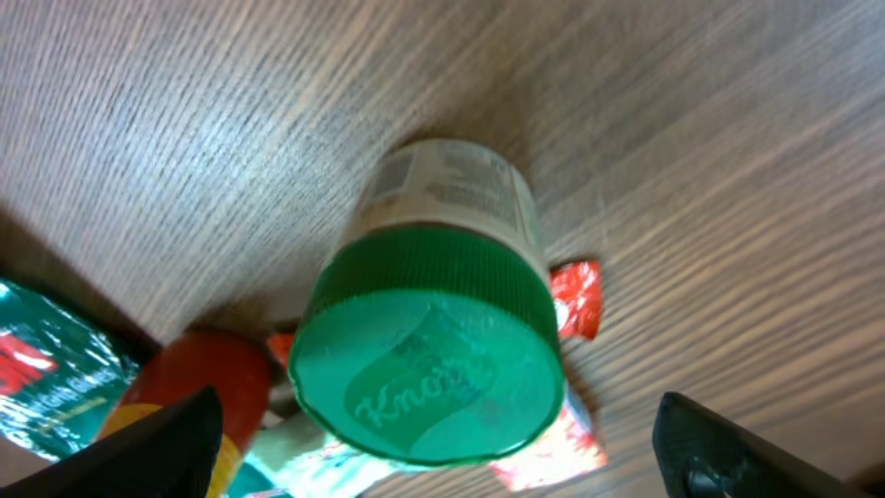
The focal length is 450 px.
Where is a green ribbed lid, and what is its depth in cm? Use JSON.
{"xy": [425, 365], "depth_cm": 10.0}
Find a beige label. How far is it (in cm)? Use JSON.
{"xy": [444, 181], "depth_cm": 12.2}
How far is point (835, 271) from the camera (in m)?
0.17
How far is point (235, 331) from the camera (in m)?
0.22
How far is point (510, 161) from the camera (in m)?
0.16
